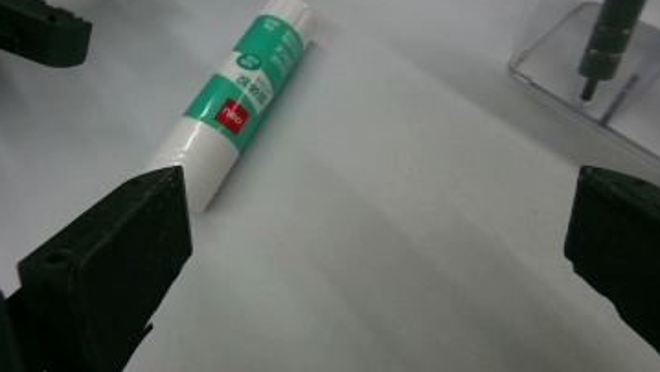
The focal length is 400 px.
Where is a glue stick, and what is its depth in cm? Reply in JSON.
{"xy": [203, 146], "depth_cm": 13.9}
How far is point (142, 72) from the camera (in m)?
0.20
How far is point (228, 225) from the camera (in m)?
0.14
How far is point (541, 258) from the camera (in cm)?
12.3
